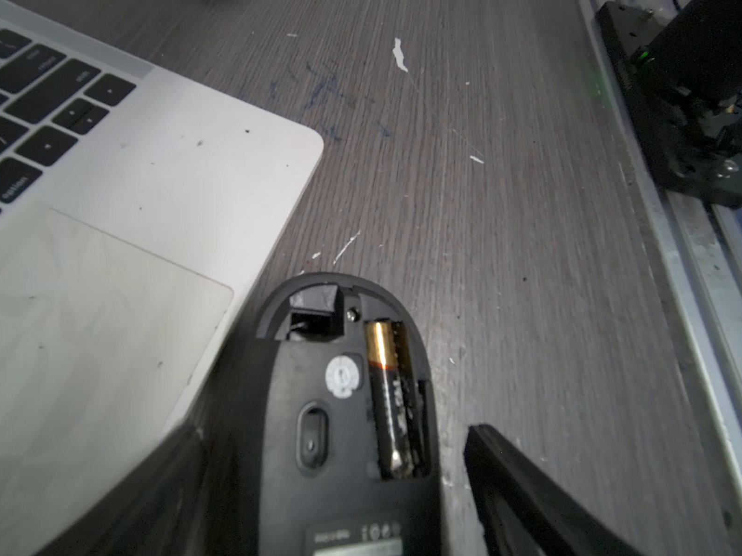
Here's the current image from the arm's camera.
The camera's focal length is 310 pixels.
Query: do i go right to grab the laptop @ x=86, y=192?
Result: nope
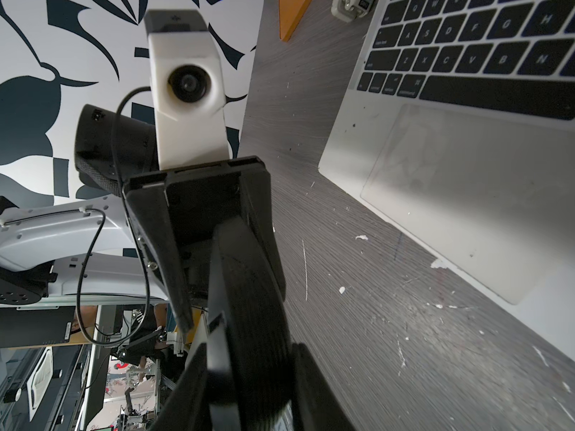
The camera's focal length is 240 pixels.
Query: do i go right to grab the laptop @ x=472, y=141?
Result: yep
